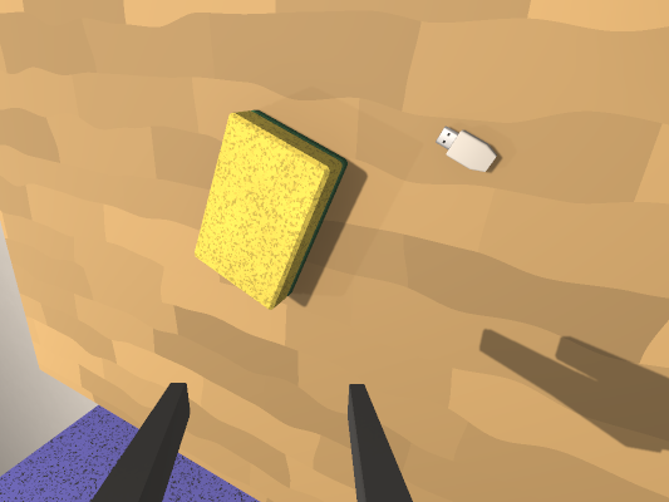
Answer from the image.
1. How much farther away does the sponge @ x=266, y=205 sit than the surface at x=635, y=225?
1.7 inches.
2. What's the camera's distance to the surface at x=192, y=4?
8.6 inches.
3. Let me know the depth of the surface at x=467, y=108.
7.1 inches.
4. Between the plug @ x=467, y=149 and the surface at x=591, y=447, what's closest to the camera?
The plug @ x=467, y=149.
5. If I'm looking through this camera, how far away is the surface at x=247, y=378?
12.2 inches.
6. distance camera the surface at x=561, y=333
7.8 inches.
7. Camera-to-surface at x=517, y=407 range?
8.7 inches.
